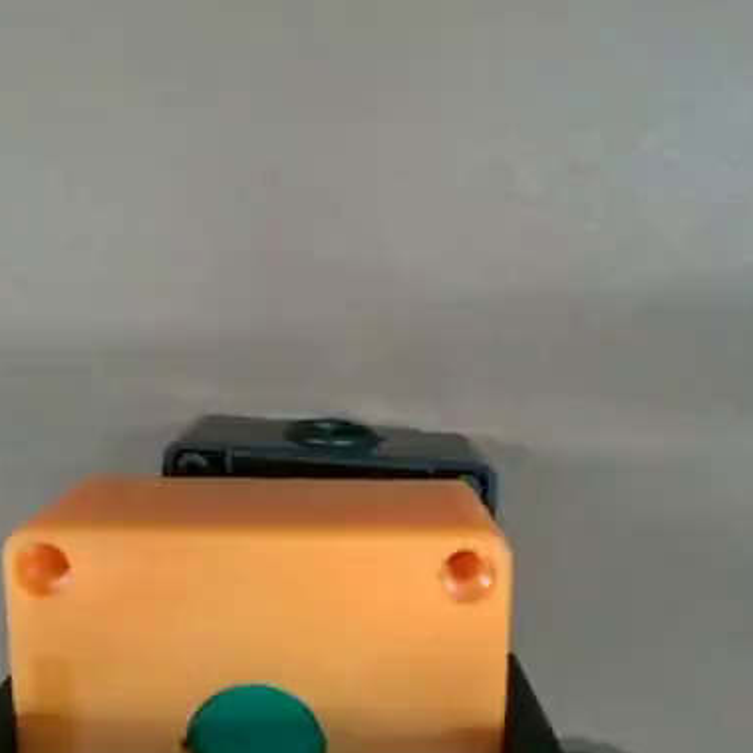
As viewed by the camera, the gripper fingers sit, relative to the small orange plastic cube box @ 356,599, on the left.
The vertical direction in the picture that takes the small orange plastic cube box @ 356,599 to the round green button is down.
